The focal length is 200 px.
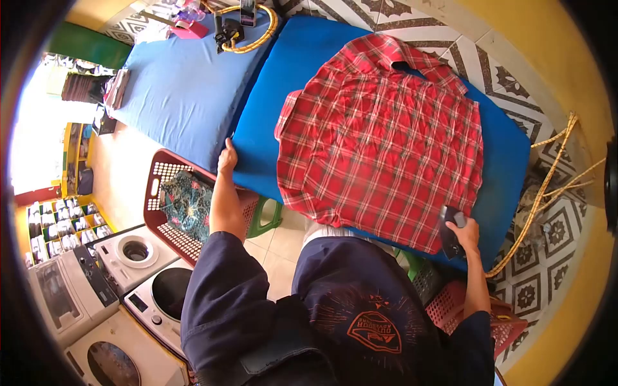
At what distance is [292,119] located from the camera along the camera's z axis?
575mm

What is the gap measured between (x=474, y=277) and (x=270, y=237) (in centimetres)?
135.2

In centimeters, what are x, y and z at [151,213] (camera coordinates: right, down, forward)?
(-83.4, 13.7, 73.1)

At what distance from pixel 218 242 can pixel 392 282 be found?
1.033ft

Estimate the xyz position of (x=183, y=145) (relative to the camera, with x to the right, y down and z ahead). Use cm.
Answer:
(-53.3, -16.5, 64.8)

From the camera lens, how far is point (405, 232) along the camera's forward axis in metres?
0.60

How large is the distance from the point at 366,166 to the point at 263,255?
121.9 cm

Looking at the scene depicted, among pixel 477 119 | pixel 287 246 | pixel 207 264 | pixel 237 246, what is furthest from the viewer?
pixel 287 246

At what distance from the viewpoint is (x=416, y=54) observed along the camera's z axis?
0.52 meters

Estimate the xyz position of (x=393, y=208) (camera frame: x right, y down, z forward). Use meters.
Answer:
(0.243, 0.069, 0.599)

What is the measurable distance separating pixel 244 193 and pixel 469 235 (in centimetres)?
79.4

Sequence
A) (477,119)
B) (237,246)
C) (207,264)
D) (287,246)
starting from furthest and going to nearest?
(287,246) > (477,119) > (237,246) > (207,264)

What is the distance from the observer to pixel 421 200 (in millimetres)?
579

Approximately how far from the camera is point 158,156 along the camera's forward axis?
0.70 metres

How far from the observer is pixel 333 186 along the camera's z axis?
1.994 feet

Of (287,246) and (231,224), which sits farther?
(287,246)

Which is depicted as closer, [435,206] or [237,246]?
[237,246]

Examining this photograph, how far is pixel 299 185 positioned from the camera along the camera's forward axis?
0.62 m

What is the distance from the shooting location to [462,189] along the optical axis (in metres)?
0.55

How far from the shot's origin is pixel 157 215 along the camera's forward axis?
2.530ft

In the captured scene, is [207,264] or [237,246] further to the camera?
[237,246]

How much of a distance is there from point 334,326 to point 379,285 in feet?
0.48

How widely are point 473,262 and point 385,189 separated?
0.36 m
